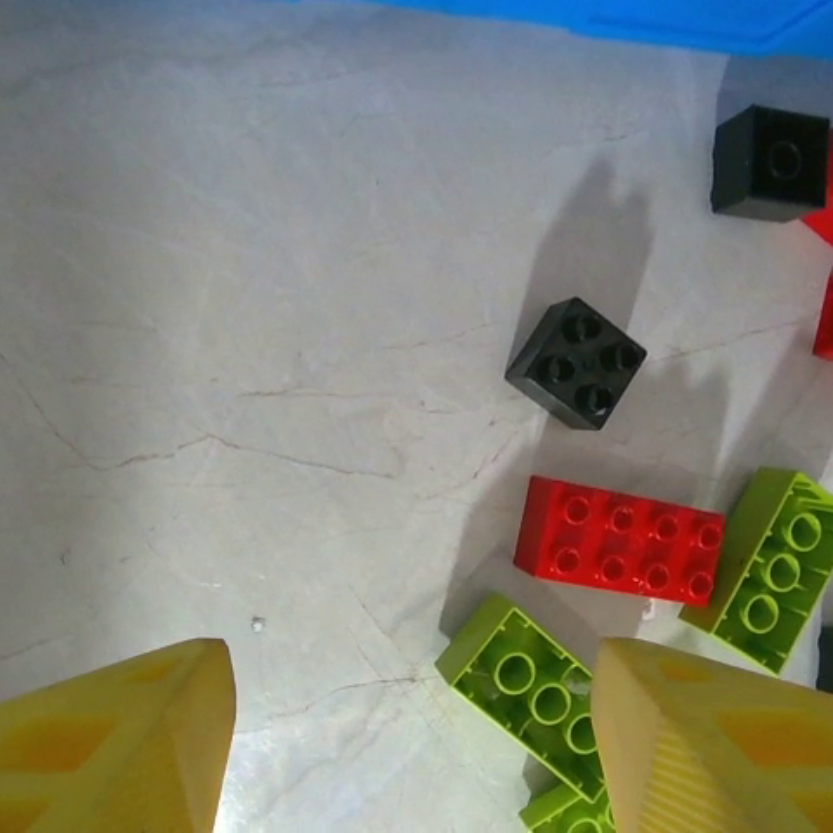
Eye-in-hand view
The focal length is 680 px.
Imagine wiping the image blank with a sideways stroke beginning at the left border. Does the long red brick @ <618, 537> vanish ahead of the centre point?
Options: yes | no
no
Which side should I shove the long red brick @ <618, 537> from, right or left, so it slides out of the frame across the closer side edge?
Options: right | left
left
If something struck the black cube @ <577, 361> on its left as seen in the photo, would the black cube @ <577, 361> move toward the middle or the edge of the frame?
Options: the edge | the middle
the edge
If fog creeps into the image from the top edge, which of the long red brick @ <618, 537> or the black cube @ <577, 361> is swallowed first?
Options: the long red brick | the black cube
the black cube
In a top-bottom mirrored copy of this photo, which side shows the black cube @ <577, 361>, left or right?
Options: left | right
right
